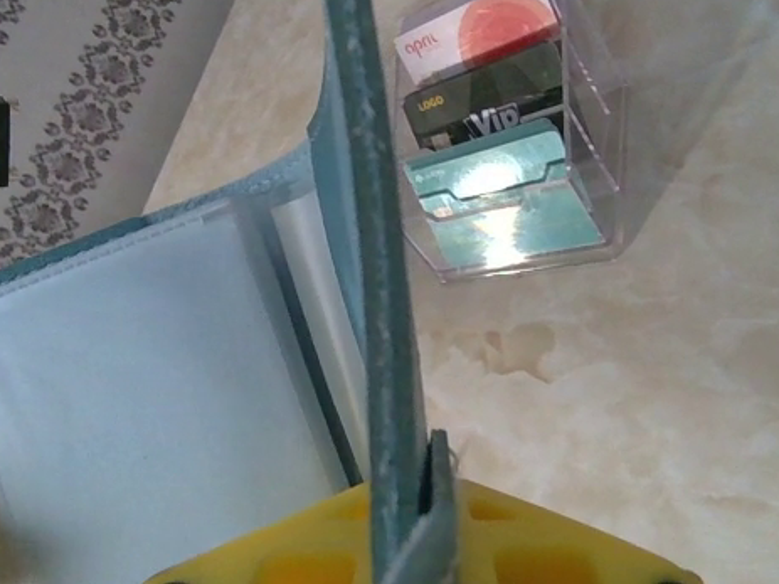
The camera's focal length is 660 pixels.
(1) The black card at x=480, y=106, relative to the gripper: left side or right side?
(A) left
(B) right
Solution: (B)
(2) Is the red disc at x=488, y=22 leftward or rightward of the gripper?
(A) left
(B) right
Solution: (B)
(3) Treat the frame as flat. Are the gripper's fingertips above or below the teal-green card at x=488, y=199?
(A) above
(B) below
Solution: (B)
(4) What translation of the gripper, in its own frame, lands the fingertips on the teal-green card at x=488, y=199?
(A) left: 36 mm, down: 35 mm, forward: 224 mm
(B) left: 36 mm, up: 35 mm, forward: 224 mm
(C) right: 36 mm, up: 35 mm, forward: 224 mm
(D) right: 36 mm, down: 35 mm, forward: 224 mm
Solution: (D)
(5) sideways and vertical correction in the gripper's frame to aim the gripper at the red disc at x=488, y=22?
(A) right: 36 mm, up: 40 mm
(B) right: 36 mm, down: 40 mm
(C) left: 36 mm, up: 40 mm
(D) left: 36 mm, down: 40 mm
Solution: (A)
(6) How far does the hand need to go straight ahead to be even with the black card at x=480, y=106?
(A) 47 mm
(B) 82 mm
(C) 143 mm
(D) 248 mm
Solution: (D)
